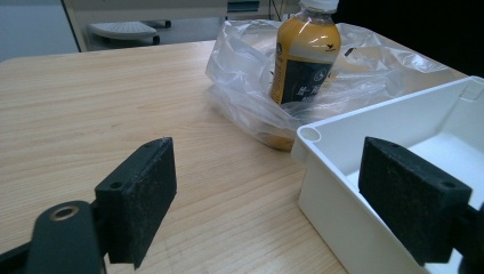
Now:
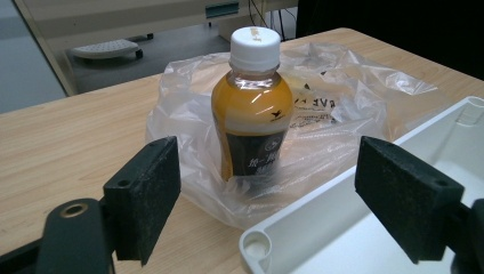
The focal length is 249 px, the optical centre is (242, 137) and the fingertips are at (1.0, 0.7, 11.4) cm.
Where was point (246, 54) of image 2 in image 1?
out of view
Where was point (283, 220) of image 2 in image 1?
[329, 126]
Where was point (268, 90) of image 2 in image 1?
[326, 27]
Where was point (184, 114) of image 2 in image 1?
[245, 53]
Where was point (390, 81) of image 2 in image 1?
[407, 61]
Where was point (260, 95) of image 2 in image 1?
[321, 29]
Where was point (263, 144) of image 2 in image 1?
[314, 72]
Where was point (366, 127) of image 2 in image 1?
[392, 74]
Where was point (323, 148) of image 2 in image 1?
[357, 86]
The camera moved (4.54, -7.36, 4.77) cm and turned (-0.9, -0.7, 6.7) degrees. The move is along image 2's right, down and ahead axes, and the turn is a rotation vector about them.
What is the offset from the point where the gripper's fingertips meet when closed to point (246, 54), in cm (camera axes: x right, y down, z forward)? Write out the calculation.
Same point in image 1: out of view, so can't triangulate
Estimated depth: about 14.2 cm
Right of the camera = (x - centre x) * depth / focal length = (246 - 242) * 14.2 / 249 = 0.2 cm
Down from the camera = (y - centre y) * depth / focal length = (54 - 137) * 14.2 / 249 = -4.7 cm
Offset = (right, down, depth) - fingertips = (0.2, -4.7, 14.2) - (1.0, 0.7, 11.4) = (-0.8, -5.4, 2.8) cm
Between the fingers? no
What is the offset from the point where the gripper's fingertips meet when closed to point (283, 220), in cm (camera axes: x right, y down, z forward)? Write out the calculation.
Same point in image 1: (329, 126)
Lens distortion: small
Corrected for the turn = (329, 126) rotated by (0.9, 0.7, -6.7) degrees = (330, 112)
Shift in y = 112 - 220 = -108 px
Pixels from centre = 112 - 137 = -25 px
Depth = (focal length * move down - pixels from centre * move ahead) / shift = (249 * (-7.36) - (-25) * 4.77) / (-108) = (-1832.64 - (-119.25)) / (-108) = -1713.39 / (-108) = 15.9 cm
Right of the camera = (x - centre x) * depth / focal length = (283 - 242) * 15.9 / 249 = 2.6 cm
Down from the camera = (y - centre y) * depth / focal length = (220 - 137) * 15.9 / 249 = 5.3 cm
Offset = (right, down, depth) - fingertips = (2.6, 5.3, 15.9) - (1.0, 0.7, 11.4) = (1.6, 4.6, 4.5) cm
Between the fingers? no
